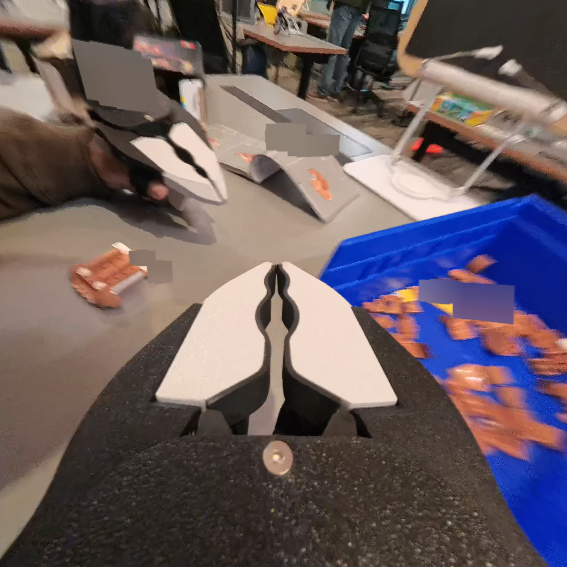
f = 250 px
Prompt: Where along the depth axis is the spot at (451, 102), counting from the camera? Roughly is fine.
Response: 1.38 m.

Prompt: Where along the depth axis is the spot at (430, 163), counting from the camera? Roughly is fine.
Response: 2.85 m.

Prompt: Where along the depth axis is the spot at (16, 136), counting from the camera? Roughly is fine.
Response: 0.24 m.

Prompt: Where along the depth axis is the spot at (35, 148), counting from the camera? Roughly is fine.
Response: 0.25 m.

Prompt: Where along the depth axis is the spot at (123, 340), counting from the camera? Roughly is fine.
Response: 0.21 m.

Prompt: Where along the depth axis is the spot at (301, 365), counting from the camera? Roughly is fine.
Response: 0.07 m.

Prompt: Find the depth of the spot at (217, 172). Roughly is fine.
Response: 0.25 m.

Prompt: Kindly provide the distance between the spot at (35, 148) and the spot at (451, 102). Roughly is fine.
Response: 1.83 m.

